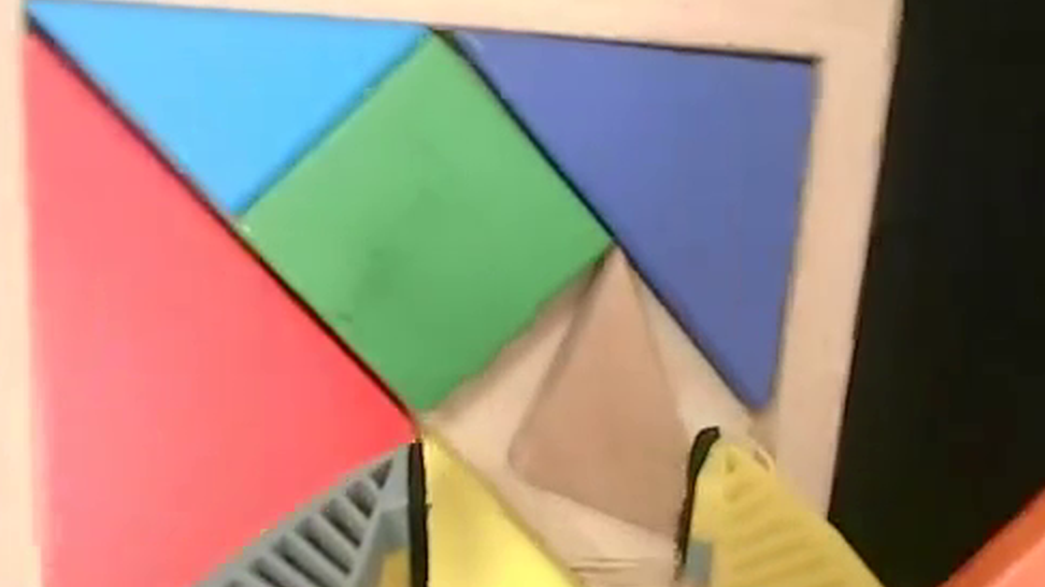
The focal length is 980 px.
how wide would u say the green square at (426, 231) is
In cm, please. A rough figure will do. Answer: 4 cm
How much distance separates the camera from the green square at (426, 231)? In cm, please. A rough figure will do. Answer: 13 cm
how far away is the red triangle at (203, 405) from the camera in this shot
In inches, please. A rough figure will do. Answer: 5 in
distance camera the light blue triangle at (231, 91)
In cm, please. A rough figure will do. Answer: 13 cm
